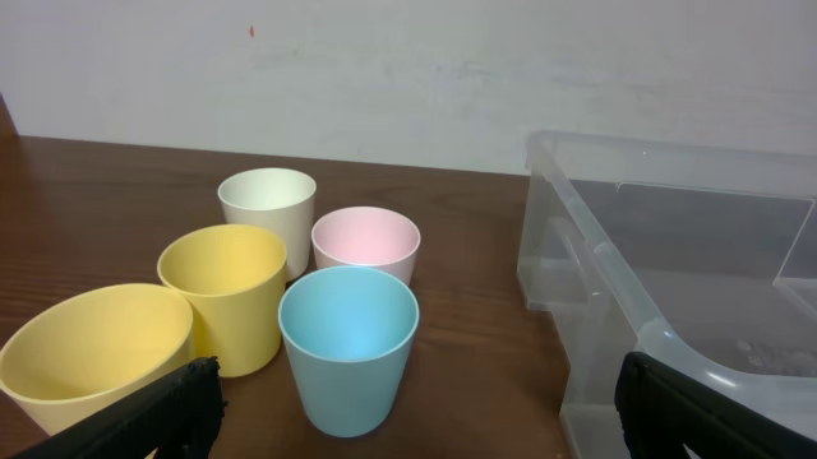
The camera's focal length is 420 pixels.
To fit around the blue cup at column 350, row 310, the fingers should spread 71 mm.
The container at column 668, row 265 and the blue cup at column 350, row 310 are 333 mm apart.
